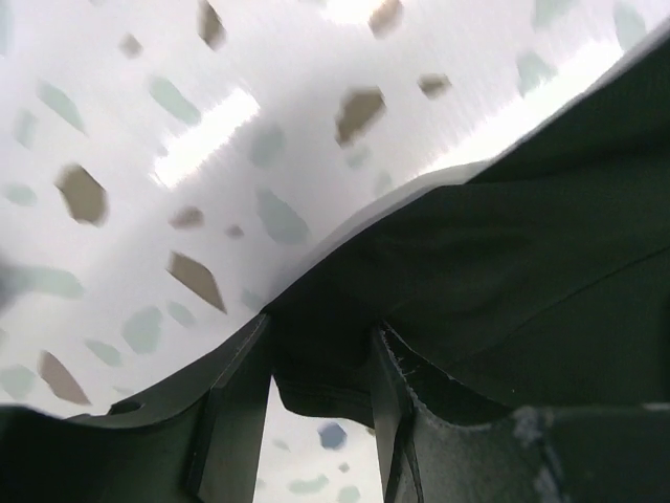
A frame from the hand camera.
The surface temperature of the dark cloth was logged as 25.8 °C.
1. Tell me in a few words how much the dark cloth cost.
Can't tell from the photo
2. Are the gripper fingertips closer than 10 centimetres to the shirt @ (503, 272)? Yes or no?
Yes
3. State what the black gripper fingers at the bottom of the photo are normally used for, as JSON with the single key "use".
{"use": "grasping and holding objects"}
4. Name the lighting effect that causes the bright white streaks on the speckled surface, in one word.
Glare
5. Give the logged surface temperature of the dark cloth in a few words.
25.8 °C
